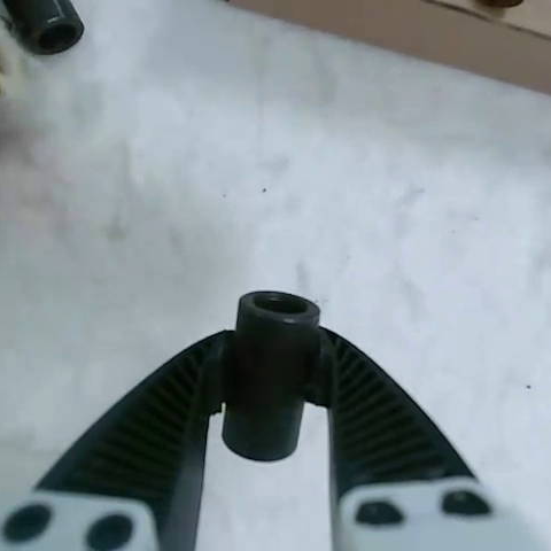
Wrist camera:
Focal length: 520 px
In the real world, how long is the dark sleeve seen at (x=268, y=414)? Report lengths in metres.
0.040 m.
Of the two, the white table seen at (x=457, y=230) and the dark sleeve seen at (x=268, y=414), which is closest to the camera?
The dark sleeve.
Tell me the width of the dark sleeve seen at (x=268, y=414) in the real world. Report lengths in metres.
0.019 m.
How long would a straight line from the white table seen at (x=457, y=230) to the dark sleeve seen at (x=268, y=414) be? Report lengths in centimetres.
9.4 cm.
